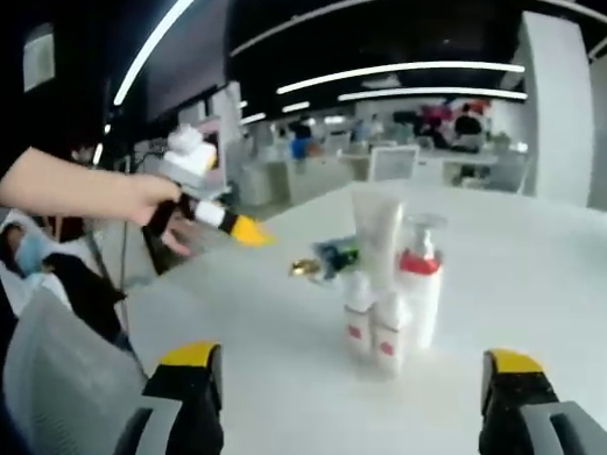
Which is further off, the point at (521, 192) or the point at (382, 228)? the point at (521, 192)
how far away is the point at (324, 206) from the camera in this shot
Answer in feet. 3.0 feet
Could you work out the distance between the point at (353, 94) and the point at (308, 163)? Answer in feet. 6.1 feet
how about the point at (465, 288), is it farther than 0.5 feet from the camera yep
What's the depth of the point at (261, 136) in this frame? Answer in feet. 14.0 feet
